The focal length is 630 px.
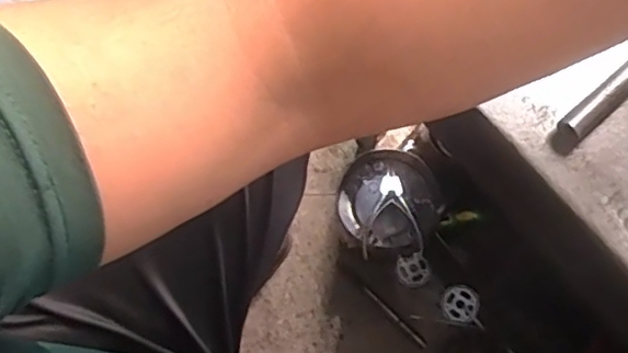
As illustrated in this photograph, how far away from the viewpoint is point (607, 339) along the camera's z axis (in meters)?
0.783

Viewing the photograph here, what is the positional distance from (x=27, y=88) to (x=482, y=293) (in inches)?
30.07

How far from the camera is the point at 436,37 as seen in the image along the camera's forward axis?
0.770 ft

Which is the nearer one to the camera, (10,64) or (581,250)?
(10,64)

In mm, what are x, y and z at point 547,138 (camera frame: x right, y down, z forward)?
(188, -30, 495)

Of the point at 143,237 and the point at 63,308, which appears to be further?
the point at 63,308

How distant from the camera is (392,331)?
0.883m

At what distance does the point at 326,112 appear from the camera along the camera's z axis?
254mm

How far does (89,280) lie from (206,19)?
29.7cm

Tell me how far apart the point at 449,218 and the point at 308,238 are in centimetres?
20.3

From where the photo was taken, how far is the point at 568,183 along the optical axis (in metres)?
0.483

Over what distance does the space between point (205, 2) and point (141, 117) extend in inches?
1.87

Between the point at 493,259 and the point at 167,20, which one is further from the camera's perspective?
the point at 493,259

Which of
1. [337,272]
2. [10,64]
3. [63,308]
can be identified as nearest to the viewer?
[10,64]

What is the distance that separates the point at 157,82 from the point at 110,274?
0.930 feet

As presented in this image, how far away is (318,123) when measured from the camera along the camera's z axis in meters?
0.260

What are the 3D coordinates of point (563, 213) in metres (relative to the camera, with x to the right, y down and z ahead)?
(0.328, 0.048, 0.814)

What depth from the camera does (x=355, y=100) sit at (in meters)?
0.251

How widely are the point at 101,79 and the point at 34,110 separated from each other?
0.074 feet

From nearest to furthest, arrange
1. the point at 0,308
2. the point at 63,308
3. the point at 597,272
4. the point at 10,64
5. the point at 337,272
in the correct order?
the point at 10,64
the point at 0,308
the point at 63,308
the point at 597,272
the point at 337,272

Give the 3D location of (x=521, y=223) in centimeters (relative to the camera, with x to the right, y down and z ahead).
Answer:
(28.0, 6.3, 84.2)

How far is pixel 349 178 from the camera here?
80.1 centimetres

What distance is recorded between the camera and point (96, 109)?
21.4 cm
